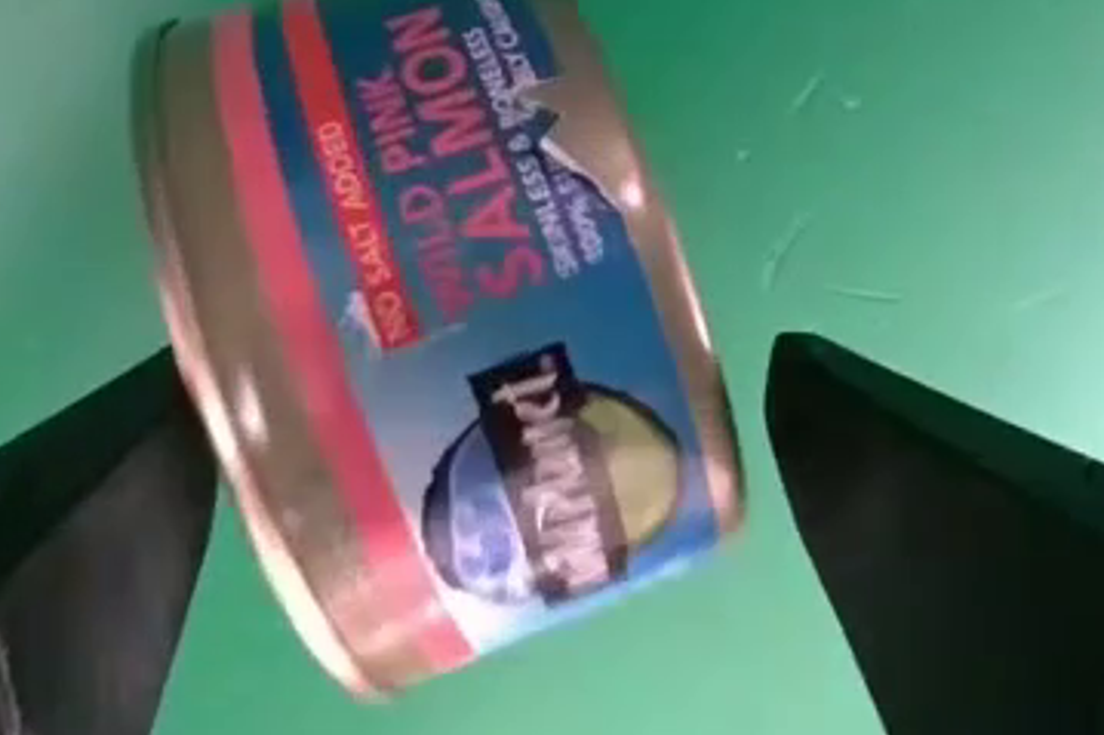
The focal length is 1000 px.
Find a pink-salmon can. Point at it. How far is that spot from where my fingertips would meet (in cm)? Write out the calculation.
Where the fingertips would meet: pixel (521, 389), depth ~ 10.9 cm
Pink-salmon can: pixel (432, 299), depth ~ 8.7 cm
Forward = object depth - fingertip depth = 8.7 - 10.9 = -2.2 cm
Right of the fingertips ~ -1.0 cm
Down from the fingertips ~ -1.1 cm
Distance = sqrt(forward**2 + right**2 + down**2) = sqrt((-2.2)**2 + (-1.0)**2 + (-1.1)**2) = 2.7 cm
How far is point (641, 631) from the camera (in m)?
0.214
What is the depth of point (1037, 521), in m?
0.067
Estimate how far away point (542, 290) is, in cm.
8.8
